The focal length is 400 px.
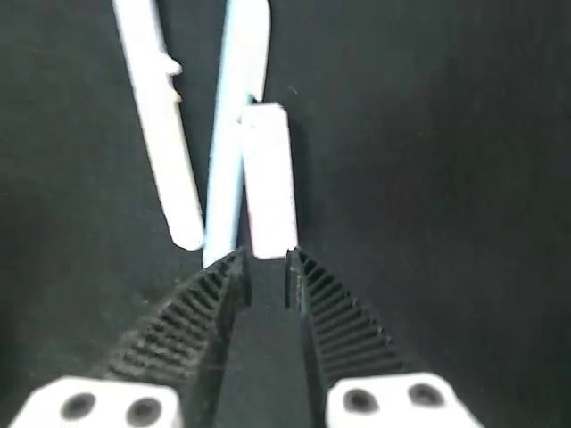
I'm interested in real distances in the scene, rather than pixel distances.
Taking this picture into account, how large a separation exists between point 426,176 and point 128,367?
136 mm

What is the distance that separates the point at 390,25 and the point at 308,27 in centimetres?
3.5

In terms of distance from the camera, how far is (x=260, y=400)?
0.176 meters

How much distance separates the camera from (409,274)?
0.568ft

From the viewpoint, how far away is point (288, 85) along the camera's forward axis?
0.563ft

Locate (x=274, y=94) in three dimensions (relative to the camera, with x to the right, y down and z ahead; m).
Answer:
(-0.007, -0.051, 0.171)

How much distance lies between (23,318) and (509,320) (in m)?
0.210

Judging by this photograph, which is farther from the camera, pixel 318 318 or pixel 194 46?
pixel 194 46

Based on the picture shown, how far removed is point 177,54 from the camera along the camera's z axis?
6.76 inches

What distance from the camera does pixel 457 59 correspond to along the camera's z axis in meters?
0.172

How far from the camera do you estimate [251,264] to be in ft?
0.566

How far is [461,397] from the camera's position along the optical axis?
6.88 inches

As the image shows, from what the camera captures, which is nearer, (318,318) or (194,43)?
(318,318)

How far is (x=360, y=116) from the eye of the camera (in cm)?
17.2

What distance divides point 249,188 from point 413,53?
0.092 m

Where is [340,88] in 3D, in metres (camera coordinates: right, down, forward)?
(0.021, -0.054, 0.172)

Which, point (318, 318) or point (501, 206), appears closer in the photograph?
point (318, 318)
